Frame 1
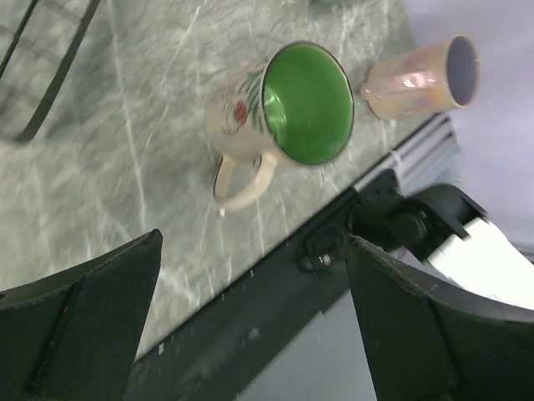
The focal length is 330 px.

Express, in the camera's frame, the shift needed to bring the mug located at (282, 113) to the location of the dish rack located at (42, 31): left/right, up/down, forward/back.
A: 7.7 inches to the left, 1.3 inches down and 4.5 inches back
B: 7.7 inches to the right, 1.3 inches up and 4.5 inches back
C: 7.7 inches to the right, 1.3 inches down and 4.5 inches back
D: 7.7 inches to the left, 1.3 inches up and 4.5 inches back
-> D: 7.7 inches to the left, 1.3 inches up and 4.5 inches back
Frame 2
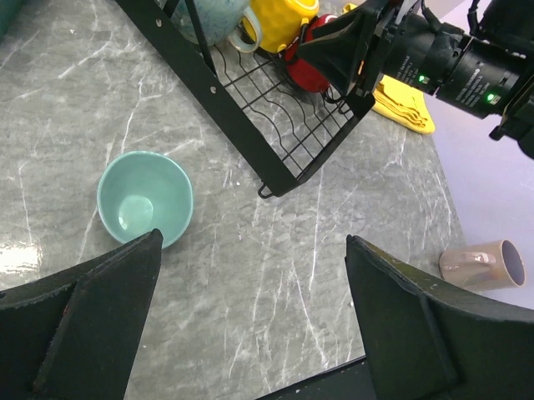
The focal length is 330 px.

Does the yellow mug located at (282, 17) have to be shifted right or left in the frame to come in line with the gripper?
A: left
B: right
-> A: left
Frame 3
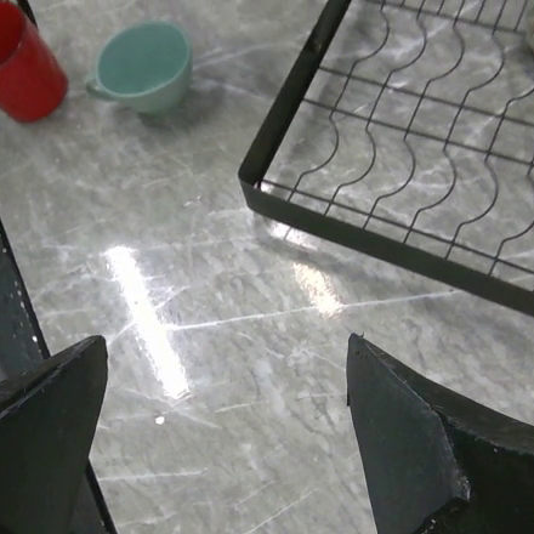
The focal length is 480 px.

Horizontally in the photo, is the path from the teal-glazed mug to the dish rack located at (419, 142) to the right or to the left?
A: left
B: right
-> B: right
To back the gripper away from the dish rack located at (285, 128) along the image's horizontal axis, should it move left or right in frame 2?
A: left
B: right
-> A: left
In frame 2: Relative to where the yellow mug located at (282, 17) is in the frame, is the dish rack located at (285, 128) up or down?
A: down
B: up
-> A: down
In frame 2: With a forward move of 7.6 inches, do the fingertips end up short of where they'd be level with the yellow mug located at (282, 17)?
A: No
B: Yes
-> B: Yes
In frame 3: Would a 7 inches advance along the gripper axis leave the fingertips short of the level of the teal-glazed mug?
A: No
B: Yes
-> B: Yes
